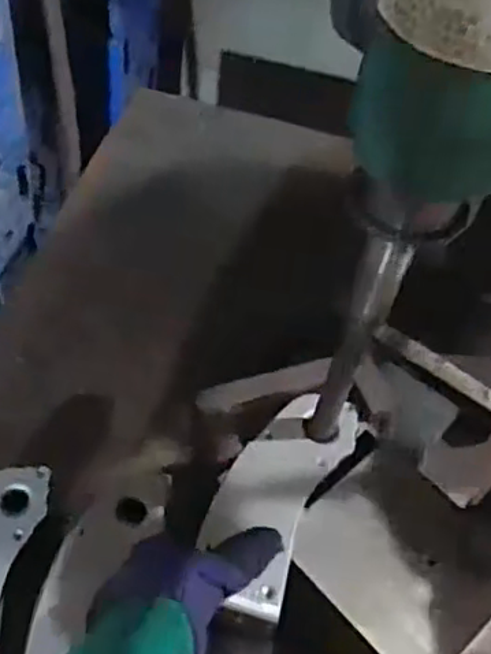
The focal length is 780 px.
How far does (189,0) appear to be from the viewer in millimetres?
1419

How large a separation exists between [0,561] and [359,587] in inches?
10.42

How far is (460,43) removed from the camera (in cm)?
28.5

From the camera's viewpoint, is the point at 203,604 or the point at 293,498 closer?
the point at 203,604

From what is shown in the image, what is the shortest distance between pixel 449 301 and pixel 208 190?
307 millimetres

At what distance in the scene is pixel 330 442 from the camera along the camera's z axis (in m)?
0.574

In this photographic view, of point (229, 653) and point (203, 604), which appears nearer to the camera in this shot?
point (203, 604)

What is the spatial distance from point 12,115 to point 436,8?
73.3cm

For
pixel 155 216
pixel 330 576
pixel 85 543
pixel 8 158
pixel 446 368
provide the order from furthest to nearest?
1. pixel 8 158
2. pixel 155 216
3. pixel 446 368
4. pixel 85 543
5. pixel 330 576

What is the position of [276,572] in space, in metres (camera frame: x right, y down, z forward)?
(0.019, 0.156, 0.508)

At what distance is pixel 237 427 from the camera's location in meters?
0.555

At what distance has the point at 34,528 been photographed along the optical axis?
59.9cm

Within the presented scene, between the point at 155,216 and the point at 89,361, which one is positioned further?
the point at 155,216

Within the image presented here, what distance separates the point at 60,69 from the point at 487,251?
0.555 meters

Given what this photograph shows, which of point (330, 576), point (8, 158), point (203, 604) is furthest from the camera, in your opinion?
point (8, 158)

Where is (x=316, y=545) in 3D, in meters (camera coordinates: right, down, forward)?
(0.046, 0.142, 0.523)

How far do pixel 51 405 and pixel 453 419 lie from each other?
14.19 inches

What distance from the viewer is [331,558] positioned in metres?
0.519

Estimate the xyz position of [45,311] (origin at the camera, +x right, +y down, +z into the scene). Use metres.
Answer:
(-0.203, -0.016, 0.785)

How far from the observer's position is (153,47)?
1.291 metres

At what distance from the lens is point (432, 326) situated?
0.704 metres

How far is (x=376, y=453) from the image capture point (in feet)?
1.914

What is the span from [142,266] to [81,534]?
0.319 metres
